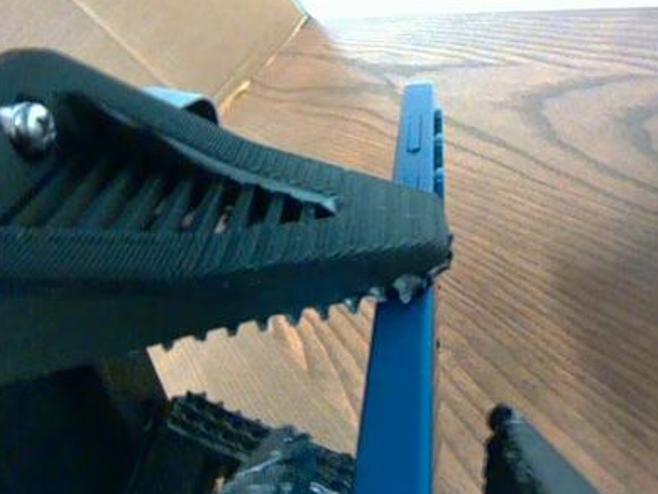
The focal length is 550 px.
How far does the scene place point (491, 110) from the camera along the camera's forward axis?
0.413m

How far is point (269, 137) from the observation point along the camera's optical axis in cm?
65.3

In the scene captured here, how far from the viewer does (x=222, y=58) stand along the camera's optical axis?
78.9cm

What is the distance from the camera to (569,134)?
0.345 m

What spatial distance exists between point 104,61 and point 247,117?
0.189m

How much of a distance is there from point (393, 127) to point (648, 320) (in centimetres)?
29.9

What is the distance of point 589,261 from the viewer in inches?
11.08

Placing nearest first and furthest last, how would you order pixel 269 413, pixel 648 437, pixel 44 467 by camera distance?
pixel 44 467, pixel 648 437, pixel 269 413

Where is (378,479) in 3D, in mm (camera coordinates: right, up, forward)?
(6, -28, 66)

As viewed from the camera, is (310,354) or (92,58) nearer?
(310,354)

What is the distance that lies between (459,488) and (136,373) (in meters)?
0.180

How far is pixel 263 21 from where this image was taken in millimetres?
798

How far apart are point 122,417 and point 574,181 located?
0.283 meters

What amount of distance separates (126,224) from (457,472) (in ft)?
0.769

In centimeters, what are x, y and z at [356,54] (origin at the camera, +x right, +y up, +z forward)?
(3.3, 22.0, 63.6)

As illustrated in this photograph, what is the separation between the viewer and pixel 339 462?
13.2cm

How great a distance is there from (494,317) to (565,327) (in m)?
0.043

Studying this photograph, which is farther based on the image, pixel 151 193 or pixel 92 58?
pixel 92 58

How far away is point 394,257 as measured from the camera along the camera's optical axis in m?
0.066

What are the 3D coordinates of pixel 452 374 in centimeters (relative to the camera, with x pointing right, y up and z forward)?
(6.9, -7.1, 29.6)

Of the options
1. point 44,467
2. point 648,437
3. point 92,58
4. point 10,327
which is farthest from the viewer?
point 92,58

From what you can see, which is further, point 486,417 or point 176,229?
point 486,417

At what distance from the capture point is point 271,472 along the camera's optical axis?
77 millimetres
